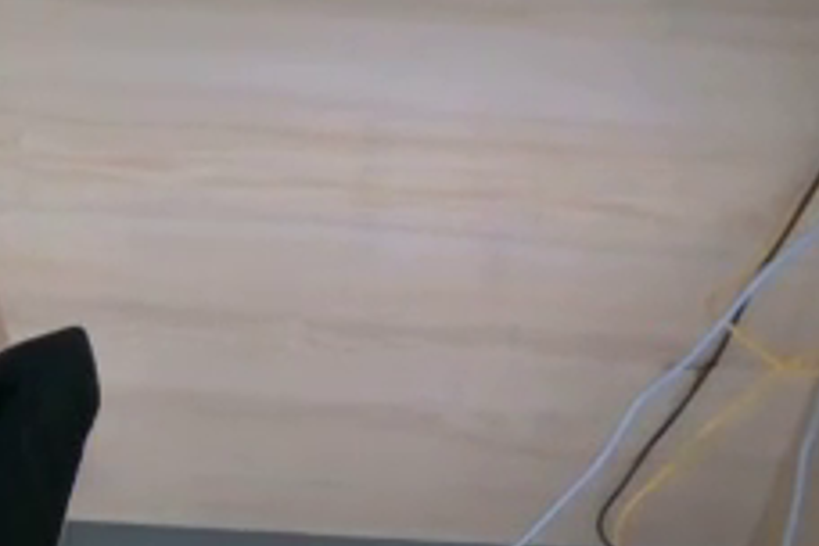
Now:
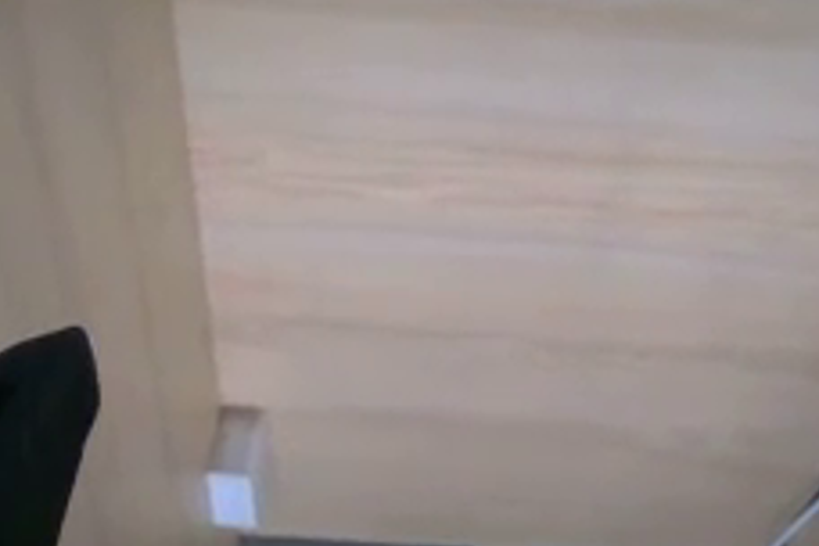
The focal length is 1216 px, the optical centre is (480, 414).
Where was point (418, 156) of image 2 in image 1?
[167, 137]
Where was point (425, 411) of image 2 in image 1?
[224, 394]
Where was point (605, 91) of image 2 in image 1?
[337, 72]
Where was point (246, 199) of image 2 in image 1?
[8, 181]
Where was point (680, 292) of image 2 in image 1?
[451, 274]
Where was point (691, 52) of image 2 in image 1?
[414, 32]
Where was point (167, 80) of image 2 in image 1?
out of view
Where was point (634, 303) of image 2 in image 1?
[408, 285]
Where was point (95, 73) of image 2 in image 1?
out of view
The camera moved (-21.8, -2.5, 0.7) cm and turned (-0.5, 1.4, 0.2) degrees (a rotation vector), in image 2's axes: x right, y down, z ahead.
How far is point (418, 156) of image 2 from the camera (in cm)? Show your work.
In image 1: (167, 137)
Lens distortion: small
With the camera's turn undone = (167, 137) rotated by (0.5, -1.4, -0.2) degrees = (133, 125)
Disparity in x = 133 - 418 = -285 px
Pixels from centre = 133 - 480 = -347 px
Depth = (focal length × move right - pixels from centre × move ahead) / disparity = (1216 × (-21.8) - (-347) × 0.7) / (-285) = (-26508.8 - (-242.9)) / (-285) = -26265.9 / (-285) = 92.2 cm
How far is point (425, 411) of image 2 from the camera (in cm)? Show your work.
In image 1: (224, 394)
Lens distortion: small
With the camera's turn undone = (224, 394) rotated by (0.5, -1.4, -0.2) degrees = (193, 384)
Disparity in x = 193 - 425 = -232 px
Pixels from centre = 193 - 480 = -287 px
Depth = (focal length × move right - pixels from centre × move ahead) / disparity = (1216 × (-21.8) - (-287) × 0.7) / (-232) = (-26508.8 - (-200.9)) / (-232) = -26307.9 / (-232) = 113.4 cm
